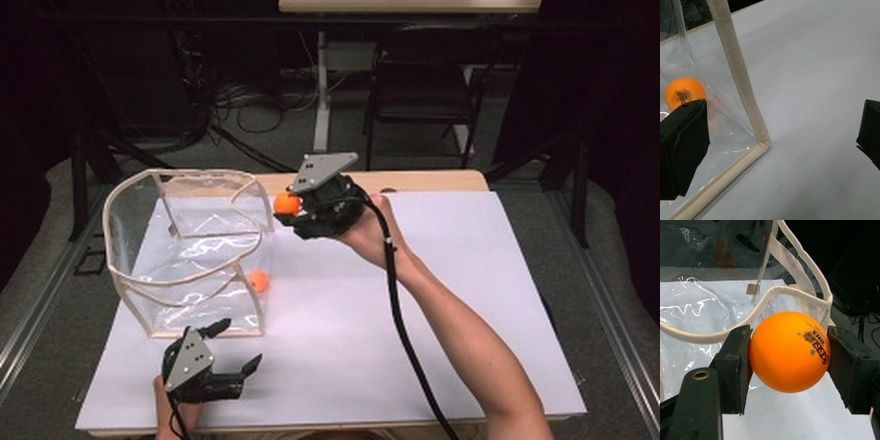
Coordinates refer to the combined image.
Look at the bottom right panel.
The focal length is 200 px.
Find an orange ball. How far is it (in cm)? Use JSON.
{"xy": [789, 352], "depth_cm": 8.5}
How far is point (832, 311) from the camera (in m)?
1.636
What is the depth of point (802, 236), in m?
1.286
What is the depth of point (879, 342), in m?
1.547
